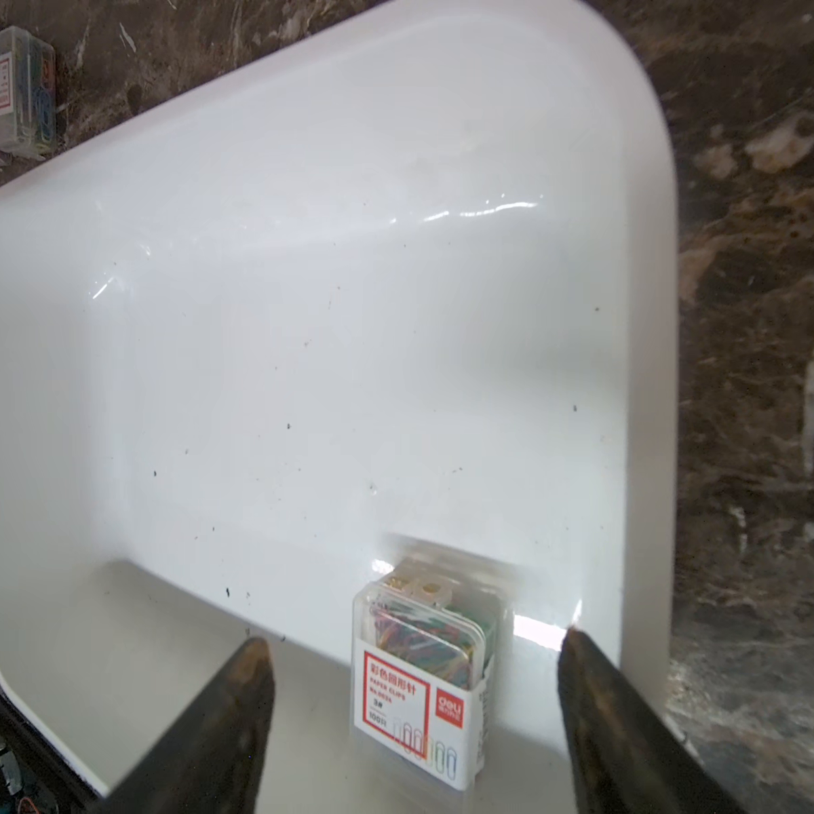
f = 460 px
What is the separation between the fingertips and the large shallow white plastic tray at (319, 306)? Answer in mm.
~146 millimeters.
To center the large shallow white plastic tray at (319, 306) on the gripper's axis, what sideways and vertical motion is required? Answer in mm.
44 millimeters to the left, 34 millimeters up.
